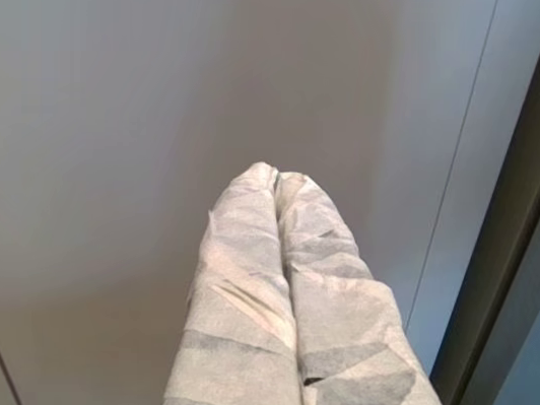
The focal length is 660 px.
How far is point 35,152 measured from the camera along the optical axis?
45.5 cm

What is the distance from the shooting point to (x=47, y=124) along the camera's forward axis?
44.6 centimetres

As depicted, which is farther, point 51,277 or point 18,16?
point 51,277

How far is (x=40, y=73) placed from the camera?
42.1cm

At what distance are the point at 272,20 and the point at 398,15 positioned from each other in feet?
0.356

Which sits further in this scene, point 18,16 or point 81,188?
point 81,188

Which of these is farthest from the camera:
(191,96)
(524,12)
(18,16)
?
(524,12)

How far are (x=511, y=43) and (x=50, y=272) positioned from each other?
1.447 feet

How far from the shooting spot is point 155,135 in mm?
492

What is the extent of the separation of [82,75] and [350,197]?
0.291m

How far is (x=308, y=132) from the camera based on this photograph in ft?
1.832

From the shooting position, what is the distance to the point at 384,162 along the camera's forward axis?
2.055 feet

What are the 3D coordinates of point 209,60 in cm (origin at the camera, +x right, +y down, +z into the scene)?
(-4.5, -10.0, 47.2)

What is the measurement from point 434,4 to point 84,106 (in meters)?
0.281

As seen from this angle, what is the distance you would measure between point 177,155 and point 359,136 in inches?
6.65

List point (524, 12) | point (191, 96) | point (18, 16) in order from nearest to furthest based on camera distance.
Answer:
point (18, 16), point (191, 96), point (524, 12)

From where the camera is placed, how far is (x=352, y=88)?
1.801 ft

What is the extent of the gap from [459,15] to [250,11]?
7.41 inches

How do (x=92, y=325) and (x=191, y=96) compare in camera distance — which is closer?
(x=191, y=96)

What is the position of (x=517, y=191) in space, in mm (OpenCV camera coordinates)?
(268, -11, 753)

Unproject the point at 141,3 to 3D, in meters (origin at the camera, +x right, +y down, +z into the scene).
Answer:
(-0.084, -0.127, 0.423)

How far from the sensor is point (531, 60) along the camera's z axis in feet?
2.051

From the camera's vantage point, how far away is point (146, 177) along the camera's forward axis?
51.4 centimetres
